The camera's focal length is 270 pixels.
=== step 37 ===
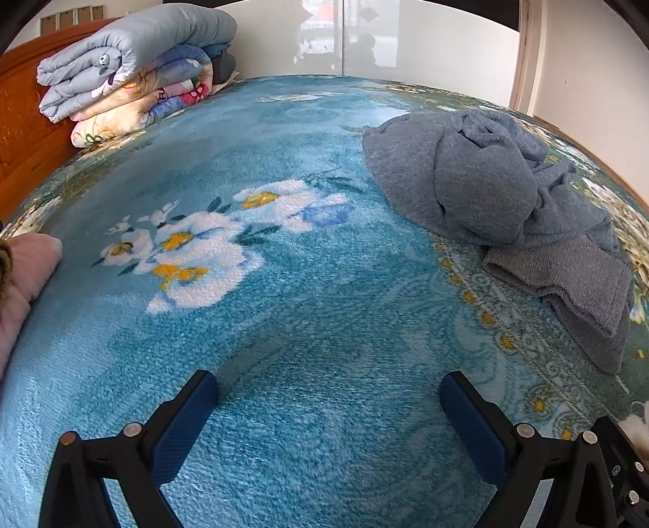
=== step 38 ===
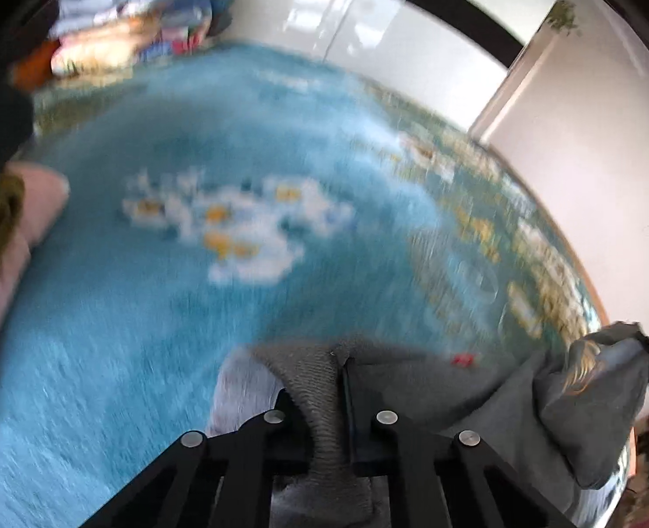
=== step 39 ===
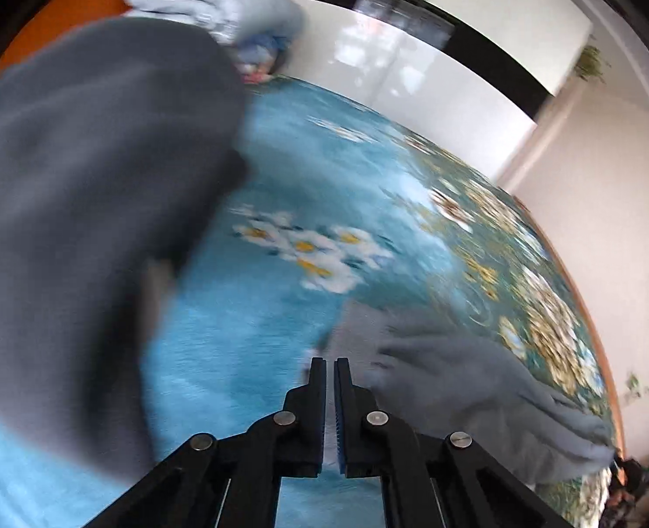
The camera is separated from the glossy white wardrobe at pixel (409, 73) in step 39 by 1261 mm.
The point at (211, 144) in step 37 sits 345 mm from the camera.
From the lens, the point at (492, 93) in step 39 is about 1203 mm away.
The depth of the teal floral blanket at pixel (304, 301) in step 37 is 137 mm.
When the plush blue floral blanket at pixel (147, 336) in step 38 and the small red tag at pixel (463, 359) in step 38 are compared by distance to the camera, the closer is the plush blue floral blanket.
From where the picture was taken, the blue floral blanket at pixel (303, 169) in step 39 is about 493 mm away.
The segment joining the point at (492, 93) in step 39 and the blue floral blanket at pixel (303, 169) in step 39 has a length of 1597 mm.
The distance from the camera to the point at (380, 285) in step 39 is 346 mm.
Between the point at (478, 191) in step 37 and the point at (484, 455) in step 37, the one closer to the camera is the point at (484, 455) in step 37.
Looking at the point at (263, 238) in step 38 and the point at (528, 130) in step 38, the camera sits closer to the point at (263, 238) in step 38.
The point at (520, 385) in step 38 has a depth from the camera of 202 mm.
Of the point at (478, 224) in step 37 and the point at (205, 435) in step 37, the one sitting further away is the point at (478, 224) in step 37.
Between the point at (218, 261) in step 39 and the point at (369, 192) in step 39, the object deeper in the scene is the point at (369, 192) in step 39.
